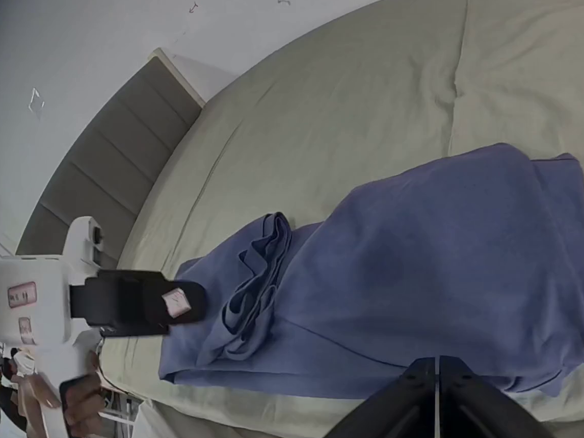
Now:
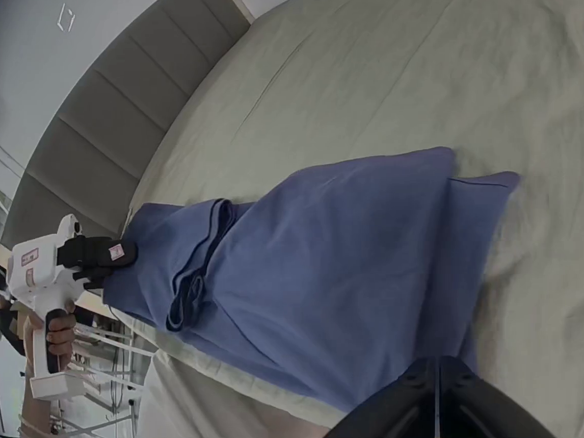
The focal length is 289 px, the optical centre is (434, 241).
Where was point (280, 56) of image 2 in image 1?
[220, 142]
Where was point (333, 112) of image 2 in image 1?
[252, 190]
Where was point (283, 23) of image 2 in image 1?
[225, 107]
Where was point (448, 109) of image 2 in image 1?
[323, 175]
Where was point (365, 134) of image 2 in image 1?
[270, 205]
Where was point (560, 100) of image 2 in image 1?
[402, 147]
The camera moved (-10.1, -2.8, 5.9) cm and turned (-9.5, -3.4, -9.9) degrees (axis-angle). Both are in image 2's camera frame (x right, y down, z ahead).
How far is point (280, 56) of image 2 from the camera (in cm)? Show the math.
In image 1: (220, 142)
Lens distortion: too large to triangulate
Estimated depth ≈ 42.4 cm
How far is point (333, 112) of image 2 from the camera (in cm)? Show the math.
In image 1: (252, 190)
Lens distortion: too large to triangulate
Estimated depth ≈ 28.3 cm
